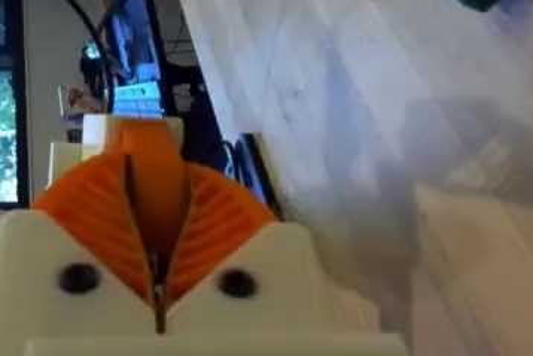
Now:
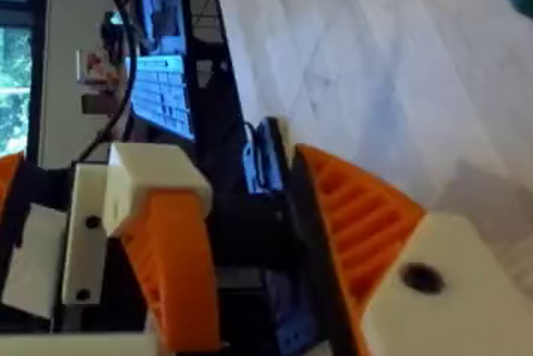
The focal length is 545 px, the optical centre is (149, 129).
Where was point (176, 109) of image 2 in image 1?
hidden
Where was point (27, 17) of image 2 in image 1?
[6, 59]
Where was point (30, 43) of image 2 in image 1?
[12, 85]
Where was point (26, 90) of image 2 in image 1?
[13, 131]
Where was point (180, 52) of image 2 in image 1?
[156, 78]
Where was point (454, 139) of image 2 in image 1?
[422, 138]
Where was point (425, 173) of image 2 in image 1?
[398, 176]
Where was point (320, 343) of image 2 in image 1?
out of view
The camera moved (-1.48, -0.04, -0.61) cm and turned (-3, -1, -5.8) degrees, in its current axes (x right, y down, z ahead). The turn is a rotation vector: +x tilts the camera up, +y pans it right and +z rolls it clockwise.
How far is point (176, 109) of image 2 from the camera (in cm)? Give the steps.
Match in image 1: hidden, so can't triangulate
Depth by eye ≈ 94.7 cm
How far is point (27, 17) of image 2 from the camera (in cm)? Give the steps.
Match in image 1: (6, 59)
Lens distortion: small
Without the rotation = (6, 59) rotated by (3, 1, 5.8) degrees = (24, 16)
Disparity in x = 24 - 27 = -3 px, too small to triangulate
Depth by eye ≈ 406.3 cm
